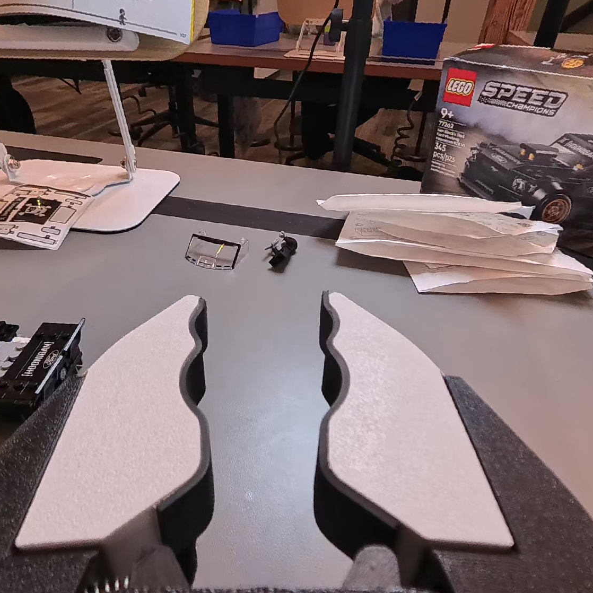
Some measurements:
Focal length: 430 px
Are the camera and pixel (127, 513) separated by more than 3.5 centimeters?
yes
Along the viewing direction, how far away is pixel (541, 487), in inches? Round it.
3 inches
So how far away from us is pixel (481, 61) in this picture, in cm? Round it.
42 centimeters
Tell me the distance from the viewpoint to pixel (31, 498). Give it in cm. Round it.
6 centimeters
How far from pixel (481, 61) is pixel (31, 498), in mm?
474 millimeters
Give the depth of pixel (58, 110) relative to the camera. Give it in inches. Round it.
142 inches
